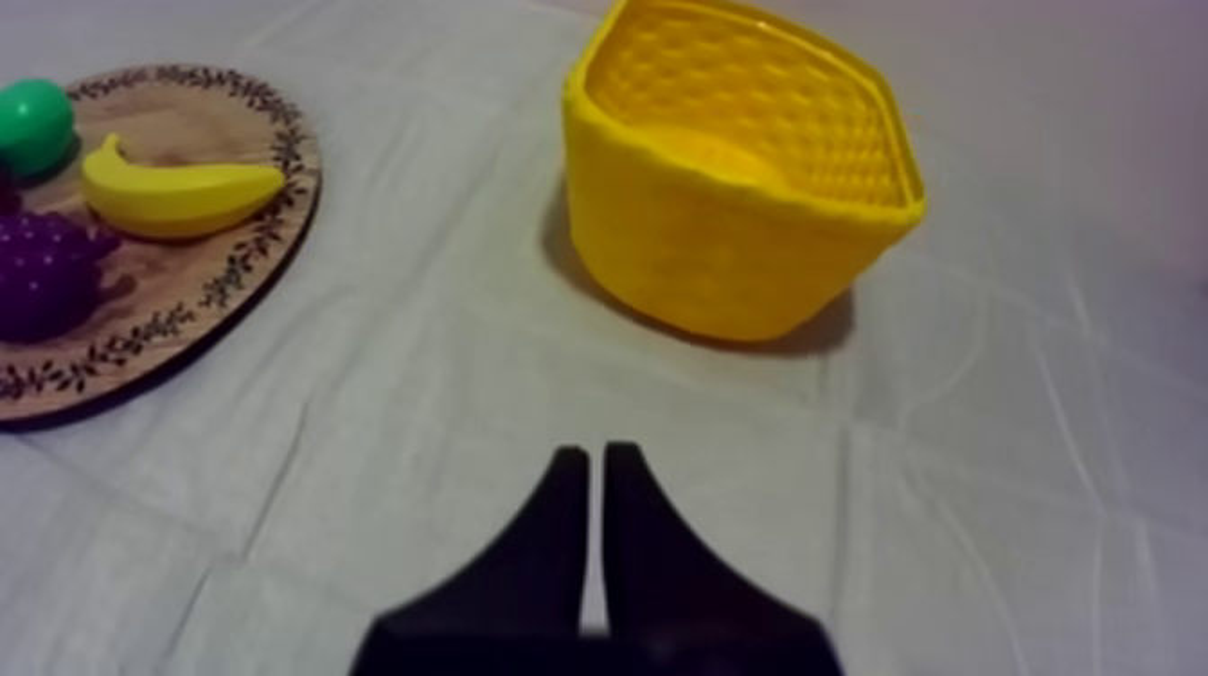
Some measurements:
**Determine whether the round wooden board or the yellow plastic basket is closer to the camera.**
Between the round wooden board and the yellow plastic basket, the one closer to the camera is the round wooden board.

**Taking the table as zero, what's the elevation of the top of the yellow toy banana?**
The top of the yellow toy banana is 3.6 centimetres above the table.

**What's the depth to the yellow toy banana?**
Relative to the camera, the yellow toy banana sits at a depth of 28.6 centimetres.

